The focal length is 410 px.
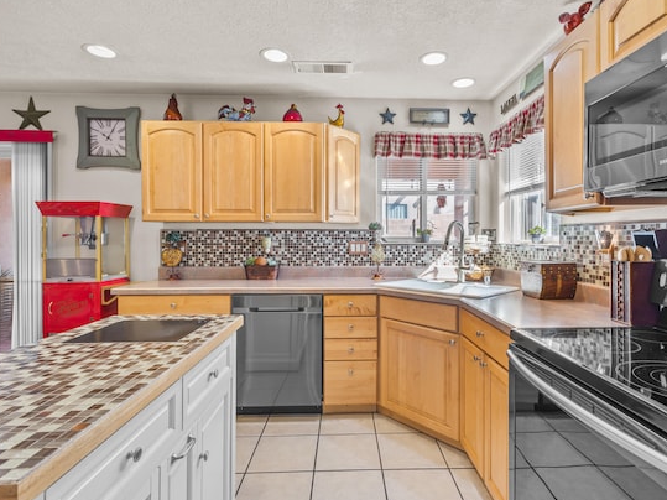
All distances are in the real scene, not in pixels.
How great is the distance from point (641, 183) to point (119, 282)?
10.9 ft

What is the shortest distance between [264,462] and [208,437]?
1.03m

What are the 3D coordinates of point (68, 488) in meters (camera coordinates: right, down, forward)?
(-0.42, 0.38, 0.68)

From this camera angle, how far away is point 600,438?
3.00ft

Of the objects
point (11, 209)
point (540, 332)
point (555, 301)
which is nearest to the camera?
point (540, 332)

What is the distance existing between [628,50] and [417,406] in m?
2.06

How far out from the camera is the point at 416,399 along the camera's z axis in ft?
8.12

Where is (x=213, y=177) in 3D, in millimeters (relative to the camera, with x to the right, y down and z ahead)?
(-884, -537, 3079)

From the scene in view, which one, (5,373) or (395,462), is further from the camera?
(395,462)

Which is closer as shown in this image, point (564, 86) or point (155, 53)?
point (564, 86)

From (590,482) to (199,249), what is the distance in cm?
304

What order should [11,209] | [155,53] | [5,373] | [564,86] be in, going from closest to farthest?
[5,373] → [564,86] → [155,53] → [11,209]

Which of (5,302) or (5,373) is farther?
(5,302)

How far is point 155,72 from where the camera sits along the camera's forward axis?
116 inches

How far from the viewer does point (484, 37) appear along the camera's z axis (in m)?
2.30

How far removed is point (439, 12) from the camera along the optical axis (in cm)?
207

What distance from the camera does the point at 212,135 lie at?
10.1 feet

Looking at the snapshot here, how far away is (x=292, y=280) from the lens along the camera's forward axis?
3281mm

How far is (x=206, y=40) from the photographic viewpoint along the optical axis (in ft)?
8.05

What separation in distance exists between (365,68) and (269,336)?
193 centimetres

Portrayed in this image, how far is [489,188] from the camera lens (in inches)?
132

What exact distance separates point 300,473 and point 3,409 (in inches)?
64.4

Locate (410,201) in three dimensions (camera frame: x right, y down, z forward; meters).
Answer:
(0.66, -0.42, 3.46)
